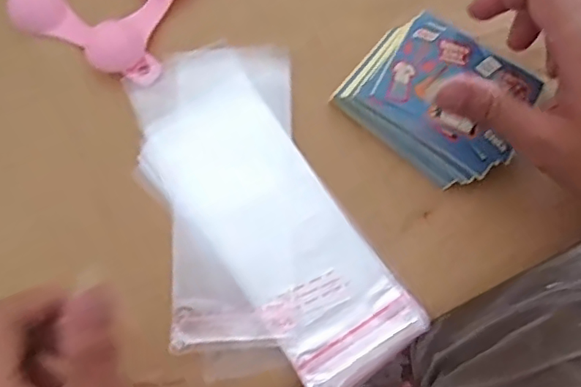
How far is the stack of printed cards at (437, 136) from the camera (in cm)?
33.9
